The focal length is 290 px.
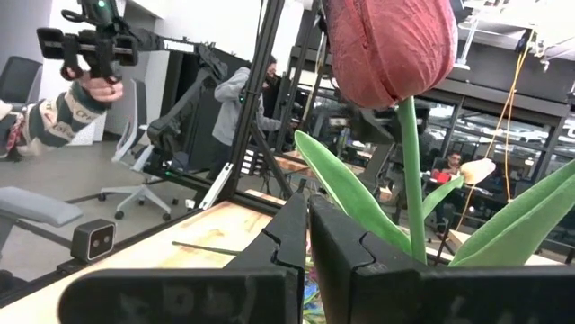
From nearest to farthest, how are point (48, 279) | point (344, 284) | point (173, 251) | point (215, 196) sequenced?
point (344, 284)
point (48, 279)
point (173, 251)
point (215, 196)

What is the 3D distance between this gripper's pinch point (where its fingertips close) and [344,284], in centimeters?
4.7

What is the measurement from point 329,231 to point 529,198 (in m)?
0.057

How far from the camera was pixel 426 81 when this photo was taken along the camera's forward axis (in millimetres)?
80

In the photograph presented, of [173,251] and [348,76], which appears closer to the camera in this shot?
[348,76]

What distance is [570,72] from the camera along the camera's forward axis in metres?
3.830

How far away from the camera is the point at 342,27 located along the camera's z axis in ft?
0.273

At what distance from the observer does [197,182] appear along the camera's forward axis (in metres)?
0.874

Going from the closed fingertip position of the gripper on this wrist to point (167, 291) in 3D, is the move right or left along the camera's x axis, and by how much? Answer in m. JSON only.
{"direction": "left", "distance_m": 0.025}

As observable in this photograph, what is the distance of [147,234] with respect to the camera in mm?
531

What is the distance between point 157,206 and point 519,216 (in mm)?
2979

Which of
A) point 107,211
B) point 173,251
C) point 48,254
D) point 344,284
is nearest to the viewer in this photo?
point 344,284

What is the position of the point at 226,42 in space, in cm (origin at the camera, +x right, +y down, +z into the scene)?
(-79.3, -156.7, 391.0)

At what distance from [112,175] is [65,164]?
1.761 ft

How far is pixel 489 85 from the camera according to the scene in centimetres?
399.1

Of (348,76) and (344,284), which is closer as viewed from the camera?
(344,284)

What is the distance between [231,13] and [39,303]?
13.616ft

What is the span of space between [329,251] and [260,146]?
0.749 meters

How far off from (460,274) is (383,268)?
0.023 m

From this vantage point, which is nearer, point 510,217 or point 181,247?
point 510,217

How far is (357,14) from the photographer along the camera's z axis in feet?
0.259

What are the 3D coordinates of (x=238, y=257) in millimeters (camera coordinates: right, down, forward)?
(-10, 21, 63)

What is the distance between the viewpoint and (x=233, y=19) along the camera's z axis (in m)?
3.873

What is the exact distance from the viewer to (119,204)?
2.485 m

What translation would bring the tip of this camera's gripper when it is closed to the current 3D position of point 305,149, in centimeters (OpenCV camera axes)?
(-0.3, -2.2, 0.8)

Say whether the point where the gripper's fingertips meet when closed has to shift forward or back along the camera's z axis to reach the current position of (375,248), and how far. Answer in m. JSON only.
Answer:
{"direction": "back", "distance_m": 0.045}

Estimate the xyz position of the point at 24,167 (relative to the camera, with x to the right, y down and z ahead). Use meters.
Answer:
(-2.556, 0.082, 2.825)
